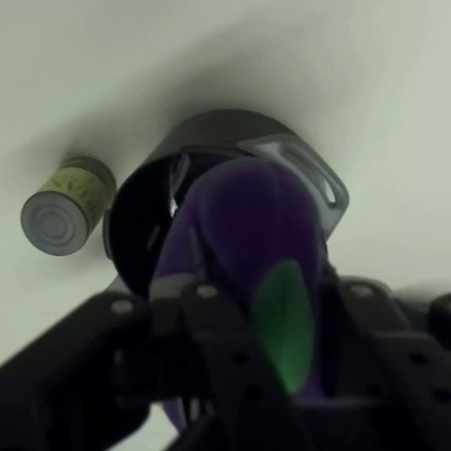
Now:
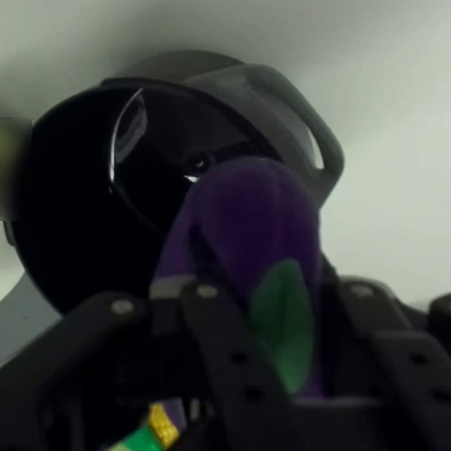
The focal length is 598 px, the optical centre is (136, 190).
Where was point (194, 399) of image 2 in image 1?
on the gripper
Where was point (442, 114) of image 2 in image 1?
[417, 150]
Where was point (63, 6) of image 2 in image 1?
[129, 75]
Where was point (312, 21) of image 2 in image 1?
[320, 85]
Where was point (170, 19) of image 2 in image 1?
[213, 84]
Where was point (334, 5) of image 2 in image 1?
[336, 74]
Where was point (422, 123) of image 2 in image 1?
[403, 157]
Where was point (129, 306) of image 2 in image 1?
on the gripper
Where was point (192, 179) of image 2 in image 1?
hidden
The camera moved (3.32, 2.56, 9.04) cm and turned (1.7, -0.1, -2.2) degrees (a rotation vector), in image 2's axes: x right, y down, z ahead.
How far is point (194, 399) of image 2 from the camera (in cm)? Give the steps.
Same point in image 1: it moves with the camera, so can't triangulate
Estimated depth ≈ 10.7 cm
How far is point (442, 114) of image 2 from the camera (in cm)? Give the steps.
Same point in image 1: (417, 150)
Lens distortion: small
Corrected for the turn = (417, 150) rotated by (-1.7, 0.1, 2.2) degrees = (419, 179)
Disparity in y = 179 - 114 = 65 px
Pixels from centre = 179 - 190 = -11 px
Depth = (focal length × move down - pixels from centre × move ahead) / disparity = (598 × 2.56 - (-11) × 9.04) / 65 = (1530.88 - (-99.44)) / 65 = 1630.32 / 65 = 25.1 cm
